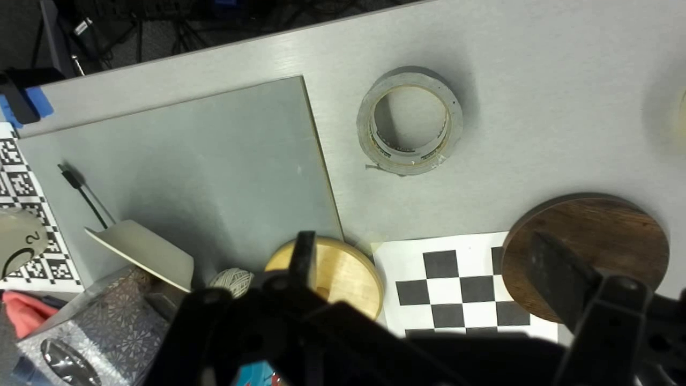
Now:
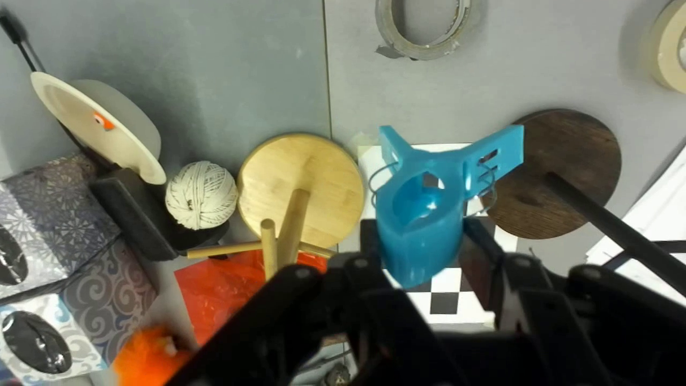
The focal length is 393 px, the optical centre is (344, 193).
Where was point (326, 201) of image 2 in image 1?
[346, 296]
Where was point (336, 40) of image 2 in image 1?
[332, 154]
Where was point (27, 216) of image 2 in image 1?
[93, 343]
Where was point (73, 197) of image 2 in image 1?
[131, 312]
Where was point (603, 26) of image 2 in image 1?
[619, 106]
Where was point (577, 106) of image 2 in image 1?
[603, 189]
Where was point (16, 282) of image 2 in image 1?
out of view
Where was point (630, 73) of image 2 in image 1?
[664, 150]
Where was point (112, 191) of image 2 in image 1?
[160, 303]
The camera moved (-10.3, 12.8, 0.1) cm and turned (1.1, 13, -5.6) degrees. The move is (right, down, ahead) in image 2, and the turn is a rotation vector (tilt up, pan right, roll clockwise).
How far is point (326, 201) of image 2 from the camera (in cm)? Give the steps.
In image 1: (346, 296)
Lens distortion: small
With the camera's turn undone = (346, 296) rotated by (-1.1, -13, 5.6) degrees = (244, 302)
Disparity in y = 302 - 201 = 101 px
Pixels from centre = 302 - 193 = 109 px
Depth = (focal length * move down - pixels from centre * move ahead) / disparity = (393 * 12.8 - 109 * 0.1) / 101 = (5030.4 - 10.9) / 101 = 5019.5 / 101 = 49.7 cm
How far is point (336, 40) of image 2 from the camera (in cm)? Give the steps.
In image 1: (332, 154)
Lens distortion: small
With the camera's turn undone = (332, 154) rotated by (-1.1, -13, 5.6) degrees = (244, 155)
Disparity in y = 155 - 40 = 115 px
Pixels from centre = 155 - 193 = -38 px
Depth = (focal length * move down - pixels from centre * move ahead) / disparity = (393 * 12.8 - (-38) * 0.1) / 115 = (5030.4 - (-3.8)) / 115 = 5034.2 / 115 = 43.8 cm
